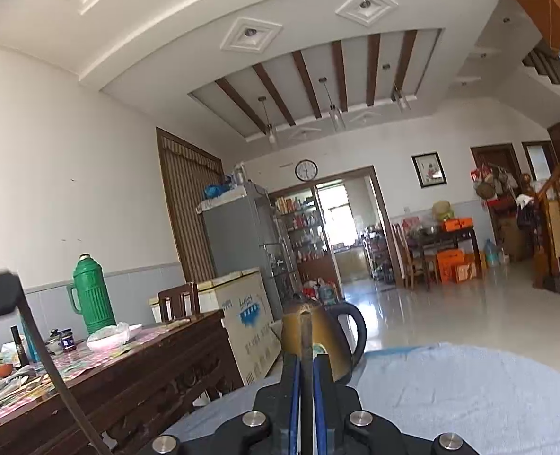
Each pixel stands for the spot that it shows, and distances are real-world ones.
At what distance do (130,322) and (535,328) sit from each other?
289.5 cm

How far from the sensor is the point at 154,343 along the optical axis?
2.097 feet

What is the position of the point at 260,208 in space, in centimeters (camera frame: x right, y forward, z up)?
(-22.2, 330.5, 21.5)

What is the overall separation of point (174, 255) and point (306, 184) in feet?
9.060

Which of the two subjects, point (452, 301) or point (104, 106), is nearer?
point (104, 106)

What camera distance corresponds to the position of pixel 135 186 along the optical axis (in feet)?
7.393

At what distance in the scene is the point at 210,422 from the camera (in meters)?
0.528

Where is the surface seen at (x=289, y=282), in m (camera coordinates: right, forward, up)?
(0.113, 3.544, -0.679)

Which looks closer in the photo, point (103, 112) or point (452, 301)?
point (103, 112)

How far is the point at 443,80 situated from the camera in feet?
10.208

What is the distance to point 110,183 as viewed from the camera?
194.2 centimetres

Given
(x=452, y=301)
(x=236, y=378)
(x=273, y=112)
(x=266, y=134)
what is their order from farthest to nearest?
1. (x=266, y=134)
2. (x=273, y=112)
3. (x=452, y=301)
4. (x=236, y=378)

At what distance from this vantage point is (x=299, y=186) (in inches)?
187.82

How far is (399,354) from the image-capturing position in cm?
63.8

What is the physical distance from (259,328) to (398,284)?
2803 mm

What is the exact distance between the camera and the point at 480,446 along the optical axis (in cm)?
23.3

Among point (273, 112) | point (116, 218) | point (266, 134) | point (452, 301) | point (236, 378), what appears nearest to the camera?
point (236, 378)

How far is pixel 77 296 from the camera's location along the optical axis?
89.3cm

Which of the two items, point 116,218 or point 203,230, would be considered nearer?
point 116,218

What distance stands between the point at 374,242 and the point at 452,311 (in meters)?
2.335

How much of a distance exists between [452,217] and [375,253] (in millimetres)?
1429

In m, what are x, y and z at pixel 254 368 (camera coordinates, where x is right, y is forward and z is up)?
(-0.202, 1.964, -1.032)

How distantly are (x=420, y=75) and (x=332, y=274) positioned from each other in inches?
129.47
